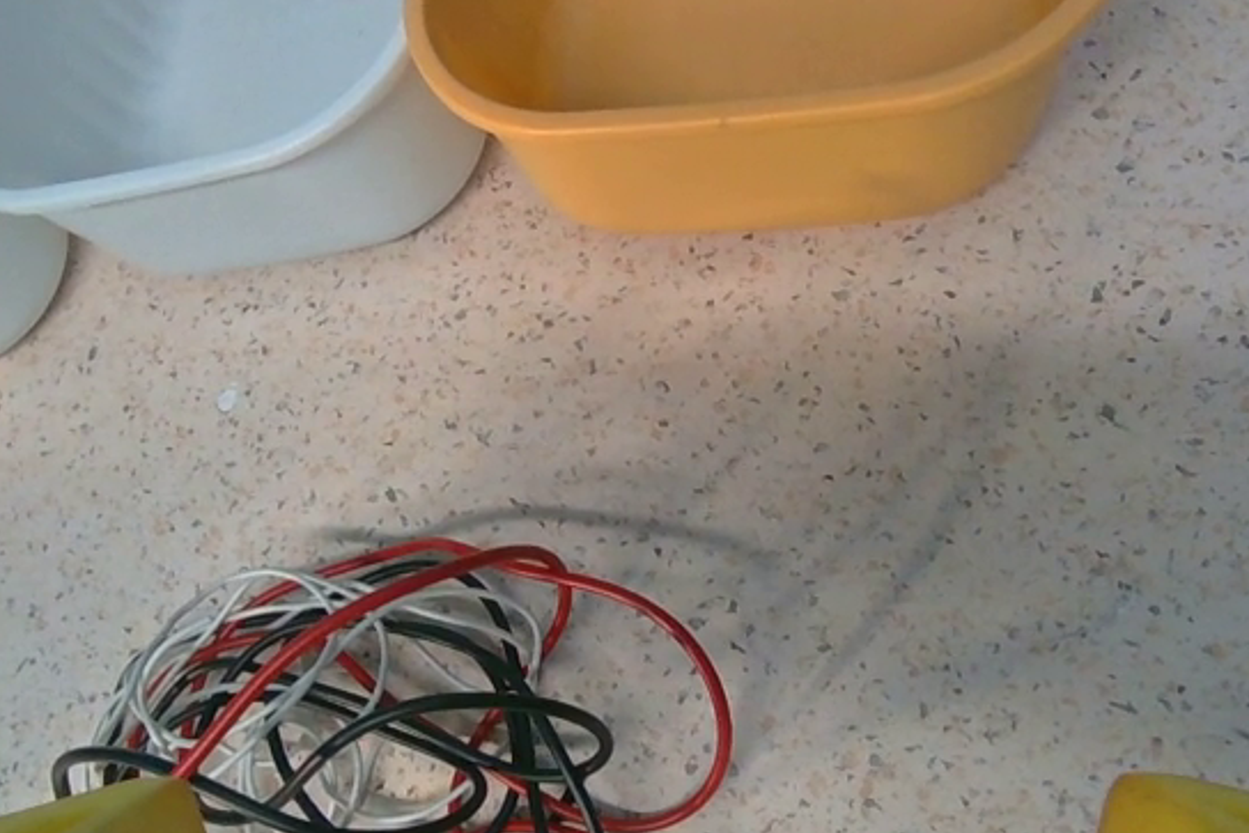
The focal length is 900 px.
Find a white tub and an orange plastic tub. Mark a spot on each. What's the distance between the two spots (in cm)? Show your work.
White tub: pixel (205, 102), depth ~ 32.3 cm
Orange plastic tub: pixel (673, 79), depth ~ 26.9 cm
Offset across the image ~ 16.8 cm
Depth offset = 32.3 - 26.9 = 5.4 cm
Total distance = sqrt(offset across the image**2 + depth offset**2) = sqrt(16.8**2 + 5.4**2) = 17.6 cm
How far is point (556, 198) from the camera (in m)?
0.24
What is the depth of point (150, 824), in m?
0.09
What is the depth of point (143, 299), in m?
0.31
